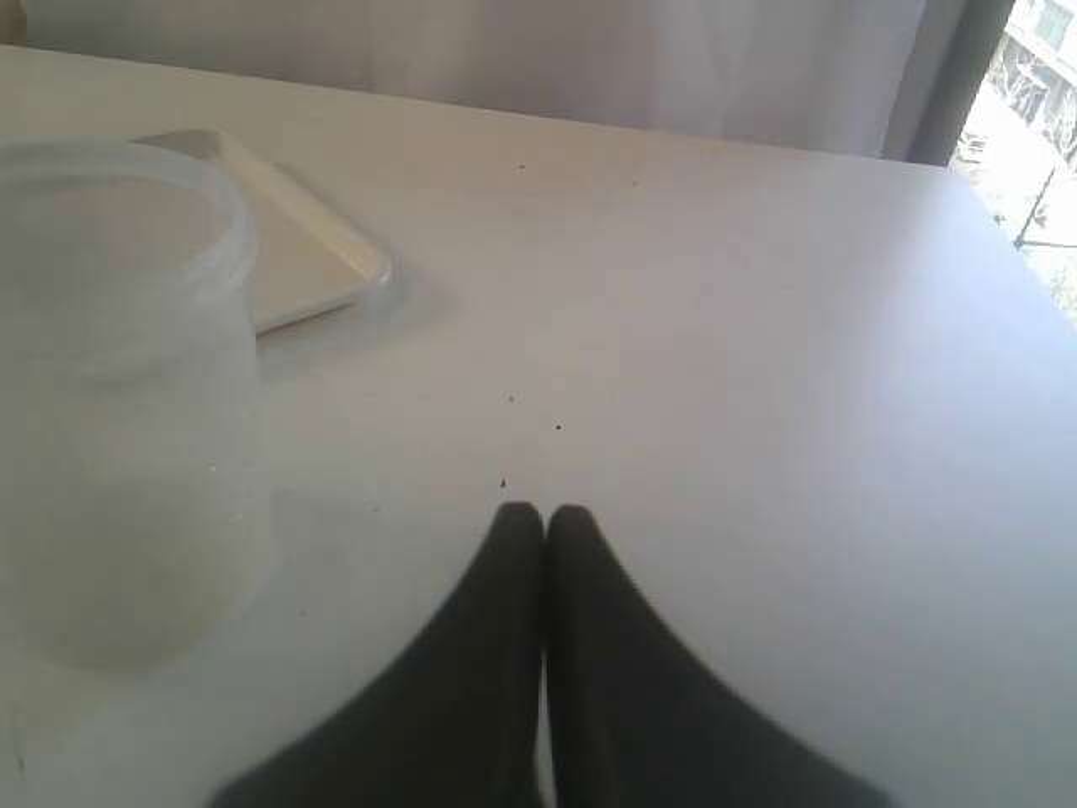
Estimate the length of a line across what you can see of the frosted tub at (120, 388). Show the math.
Actual size ≈ 14.2 cm
Edge pixels: (134, 145), (134, 670)
Apparent size = 670 − 145 = 525 px
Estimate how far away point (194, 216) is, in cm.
20.2
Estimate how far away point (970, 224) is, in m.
0.53
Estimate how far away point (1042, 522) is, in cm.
31.8
